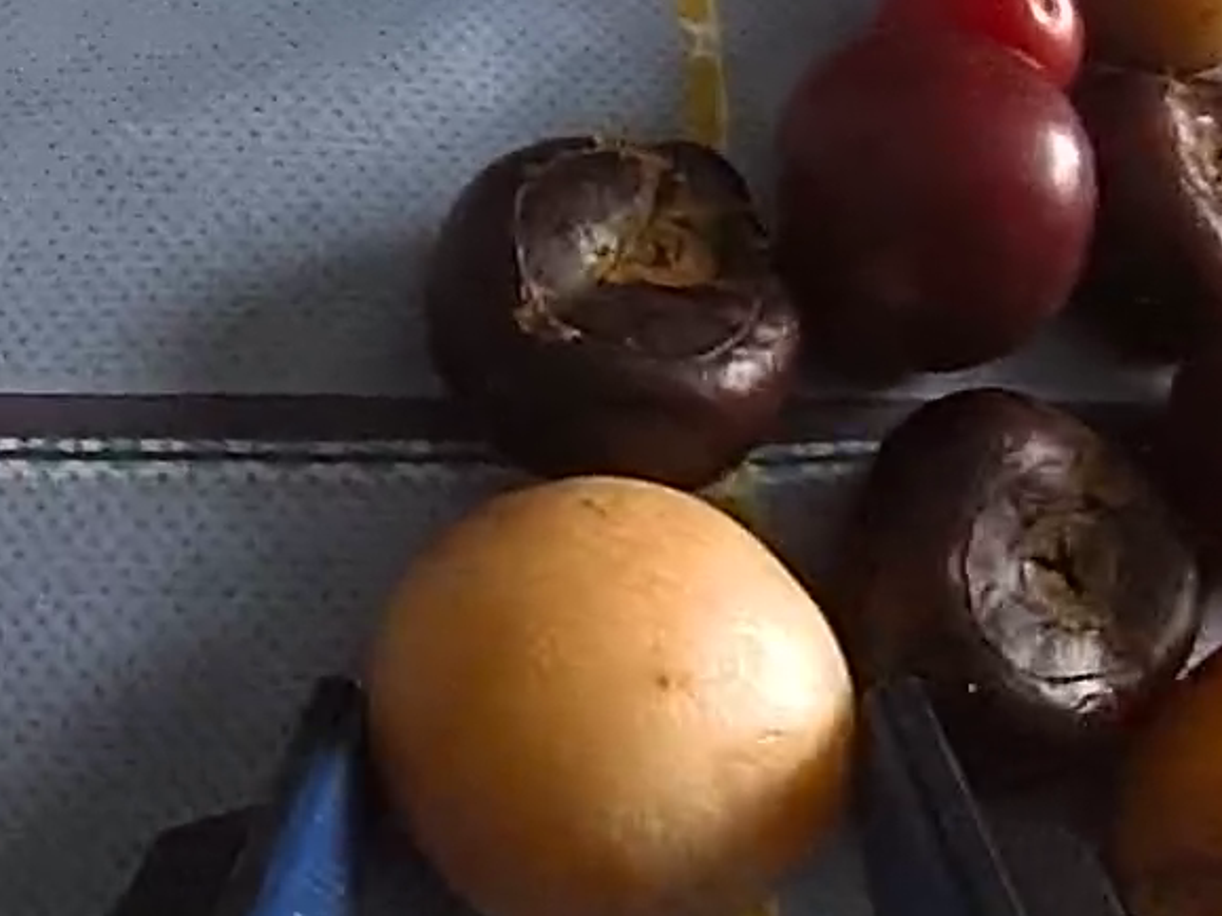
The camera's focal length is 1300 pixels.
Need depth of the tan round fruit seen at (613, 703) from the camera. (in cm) 10.4 cm
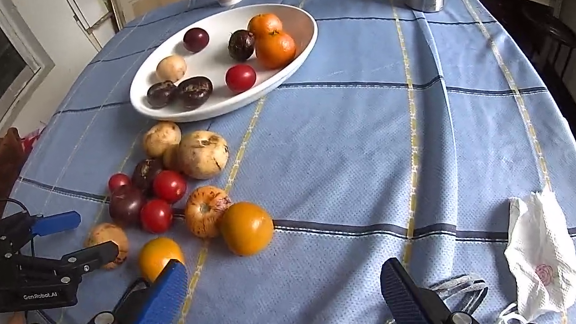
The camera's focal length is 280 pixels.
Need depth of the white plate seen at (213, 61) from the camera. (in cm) 35.3 cm
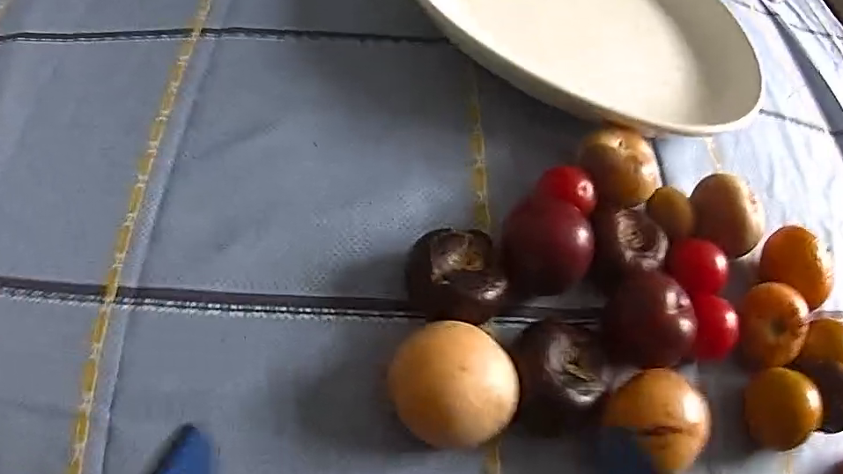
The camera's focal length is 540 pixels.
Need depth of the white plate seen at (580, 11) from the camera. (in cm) 31.7 cm
